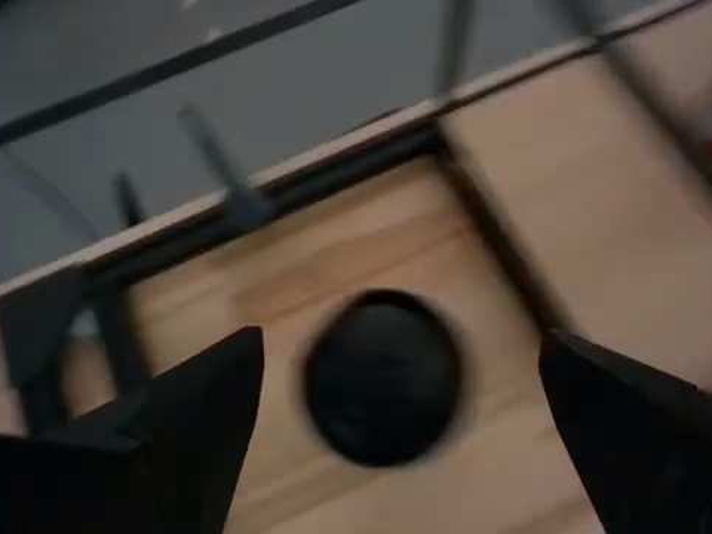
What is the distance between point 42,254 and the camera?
127.6 cm

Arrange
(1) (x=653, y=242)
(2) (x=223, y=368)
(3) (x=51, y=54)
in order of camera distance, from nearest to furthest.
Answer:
(2) (x=223, y=368)
(1) (x=653, y=242)
(3) (x=51, y=54)

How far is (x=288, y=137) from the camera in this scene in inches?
51.82

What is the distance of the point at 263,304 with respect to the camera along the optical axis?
1.045ft

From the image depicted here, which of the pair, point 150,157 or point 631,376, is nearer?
point 631,376

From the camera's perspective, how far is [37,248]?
1.282 meters

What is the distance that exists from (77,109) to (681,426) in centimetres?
165.0

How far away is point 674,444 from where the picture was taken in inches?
2.69

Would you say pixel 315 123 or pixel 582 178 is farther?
pixel 315 123

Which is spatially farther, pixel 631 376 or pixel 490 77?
pixel 490 77

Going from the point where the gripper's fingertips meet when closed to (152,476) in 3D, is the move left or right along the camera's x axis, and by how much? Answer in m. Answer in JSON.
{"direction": "left", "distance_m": 0.037}

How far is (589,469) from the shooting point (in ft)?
0.290

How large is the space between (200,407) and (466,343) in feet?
0.829

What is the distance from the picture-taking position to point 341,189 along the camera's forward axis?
1.110 feet

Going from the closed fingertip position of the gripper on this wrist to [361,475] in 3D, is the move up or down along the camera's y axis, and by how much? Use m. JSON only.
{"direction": "down", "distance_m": 0.104}

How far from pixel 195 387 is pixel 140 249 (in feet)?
0.908

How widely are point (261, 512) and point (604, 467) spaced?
9.66 inches

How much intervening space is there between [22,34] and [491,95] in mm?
1724

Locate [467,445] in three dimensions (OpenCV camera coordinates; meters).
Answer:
(0.067, 0.107, 0.284)

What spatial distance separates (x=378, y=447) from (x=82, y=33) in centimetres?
176.1

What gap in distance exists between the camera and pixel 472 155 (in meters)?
0.295

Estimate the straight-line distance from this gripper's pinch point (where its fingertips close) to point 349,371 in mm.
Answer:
44

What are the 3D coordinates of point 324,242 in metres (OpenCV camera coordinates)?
(-0.022, -0.017, 0.329)

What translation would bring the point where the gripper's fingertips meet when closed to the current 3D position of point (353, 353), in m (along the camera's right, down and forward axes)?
(-0.014, 0.007, 0.042)

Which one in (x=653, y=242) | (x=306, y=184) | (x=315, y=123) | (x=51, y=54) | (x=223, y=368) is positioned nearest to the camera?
(x=223, y=368)

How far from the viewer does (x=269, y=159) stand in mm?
1301

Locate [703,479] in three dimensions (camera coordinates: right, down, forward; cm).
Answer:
(4.7, 2.9, 6.3)
